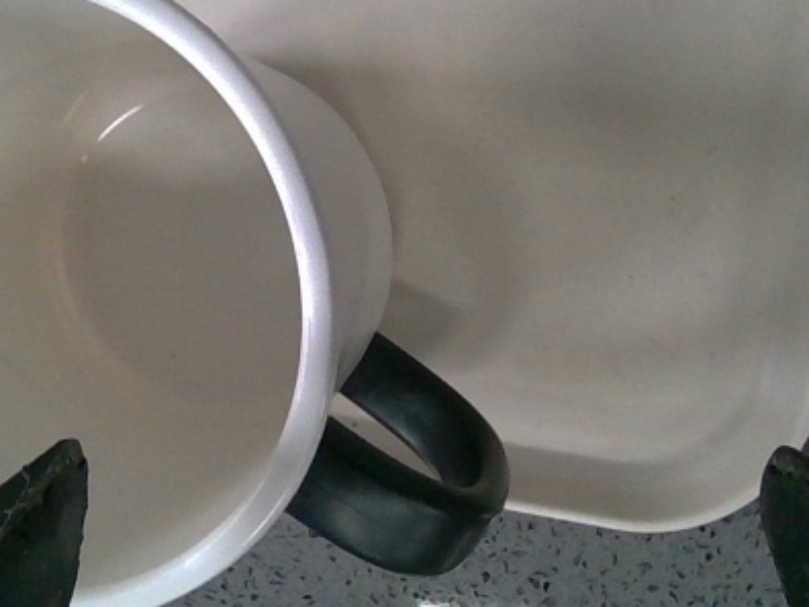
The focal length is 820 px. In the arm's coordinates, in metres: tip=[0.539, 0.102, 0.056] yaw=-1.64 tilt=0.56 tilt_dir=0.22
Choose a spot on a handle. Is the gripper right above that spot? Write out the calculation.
Handle: pixel (401, 520)
Going straight down, the gripper lands at: (450, 404)
Error right in the picture ≈ -0.004 m
Error up in the picture ≈ -0.012 m
Picture right, in the arm's axes = (cos(yaw), sin(yaw)) = (cos(-1.64), sin(-1.64)) = (-0.069, -0.998)
Picture up, in the arm's axes = (-sin(yaw), cos(yaw)) = (0.998, -0.069)
Move = error right * picture right + error up * picture up = -0.004 * (-0.069, -0.998) + (-0.012) * (0.998, -0.069) = (-0.012, 0.005) m
Goal = tip + move = (0.539, 0.102) + (-0.012, 0.005) = (0.527, 0.107) m
Distance to move = sqrt((-0.012)^2 + 0.005^2) = 0.013 m
Lined up (within 0.02 m)? 0.013 < 0.02, so yes
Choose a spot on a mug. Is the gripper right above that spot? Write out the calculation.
Mug: pixel (205, 285)
Going straight down, the gripper lands at: (450, 404)
Error right in the picture ≈ -0.061 m
Error up in the picture ≈ 0.022 m
Picture right, in the arm's axes = (cos(yaw), sin(yaw)) = (cos(-1.64), sin(-1.64)) = (-0.069, -0.998)
Picture up, in the arm's axes = (-sin(yaw), cos(yaw)) = (0.998, -0.069)
Move = error right * picture right + error up * picture up = -0.061 * (-0.069, -0.998) + 0.022 * (0.998, -0.069) = (0.026, 0.059) m
Goal = tip + move = (0.539, 0.102) + (0.026, 0.059) = (0.565, 0.161) m
Distance to move = sqrt(0.026^2 + 0.059^2) = 0.064 m
Lined up (within 0.02 m)? 0.064 >= 0.02, so no
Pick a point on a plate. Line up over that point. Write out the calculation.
Plate: pixel (591, 11)
Going straight down, the gripper lands at: (450, 404)
Error right in the picture ≈ 0.028 m
Error up in the picture ≈ 0.082 m
Picture right, in the arm's axes = (cos(yaw), sin(yaw)) = (cos(-1.64), sin(-1.64)) = (-0.069, -0.998)
Picture up, in the arm's axes = (-sin(yaw), cos(yaw)) = (0.998, -0.069)
Move = error right * picture right + error up * picture up = 0.028 * (-0.069, -0.998) + 0.082 * (0.998, -0.069) = (0.080, -0.034) m
Goal = tip + move = (0.539, 0.102) + (0.080, -0.034) = (0.619, 0.068) m
Distance to move = sqrt(0.080^2 + (-0.034)^2) = 0.087 m
Lined up already (within 0.02 m)? 0.087 >= 0.02, so no
